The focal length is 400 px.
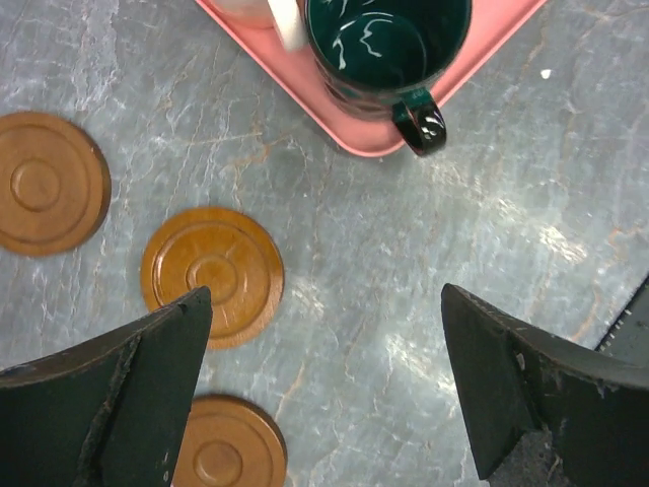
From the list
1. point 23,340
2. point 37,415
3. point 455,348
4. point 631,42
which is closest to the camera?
point 37,415

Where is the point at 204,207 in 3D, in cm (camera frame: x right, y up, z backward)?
(-9.4, 2.8, -29.6)

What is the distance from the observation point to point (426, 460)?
31.8cm

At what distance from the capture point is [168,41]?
0.298m

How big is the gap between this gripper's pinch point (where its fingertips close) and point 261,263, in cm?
15.9

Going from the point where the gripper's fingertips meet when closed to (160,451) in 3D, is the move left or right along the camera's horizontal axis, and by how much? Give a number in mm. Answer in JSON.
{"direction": "left", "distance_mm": 43}

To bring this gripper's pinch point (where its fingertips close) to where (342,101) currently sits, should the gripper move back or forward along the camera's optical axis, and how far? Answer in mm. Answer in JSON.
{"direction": "forward", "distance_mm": 114}

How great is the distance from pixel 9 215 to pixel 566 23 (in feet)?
1.453

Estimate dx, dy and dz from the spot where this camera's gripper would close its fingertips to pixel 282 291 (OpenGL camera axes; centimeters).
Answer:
(-3.5, -1.6, -15.4)

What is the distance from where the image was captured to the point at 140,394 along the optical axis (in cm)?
9.4

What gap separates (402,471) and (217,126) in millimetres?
309

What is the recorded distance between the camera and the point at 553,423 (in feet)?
0.244

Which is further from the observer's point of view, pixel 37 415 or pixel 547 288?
pixel 547 288

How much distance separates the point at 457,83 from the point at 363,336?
0.656ft

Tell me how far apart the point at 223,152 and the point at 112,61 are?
0.110m

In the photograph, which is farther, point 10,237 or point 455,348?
point 10,237

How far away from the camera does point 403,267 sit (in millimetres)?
306

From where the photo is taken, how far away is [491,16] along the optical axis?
0.286m

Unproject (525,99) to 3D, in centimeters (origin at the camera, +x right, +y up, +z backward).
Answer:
(14.5, 10.8, -29.3)

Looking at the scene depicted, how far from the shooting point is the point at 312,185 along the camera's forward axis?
30.3 cm

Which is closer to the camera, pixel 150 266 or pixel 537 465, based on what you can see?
pixel 537 465

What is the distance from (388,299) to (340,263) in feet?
0.155

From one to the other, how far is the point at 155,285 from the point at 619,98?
0.374m

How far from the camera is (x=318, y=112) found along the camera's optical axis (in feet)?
0.964

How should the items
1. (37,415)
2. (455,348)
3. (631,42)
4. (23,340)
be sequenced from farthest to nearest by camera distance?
(23,340) > (631,42) > (455,348) > (37,415)

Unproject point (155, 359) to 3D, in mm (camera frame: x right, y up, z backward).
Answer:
(-45, -30, -102)

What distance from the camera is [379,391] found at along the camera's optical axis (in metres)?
0.314
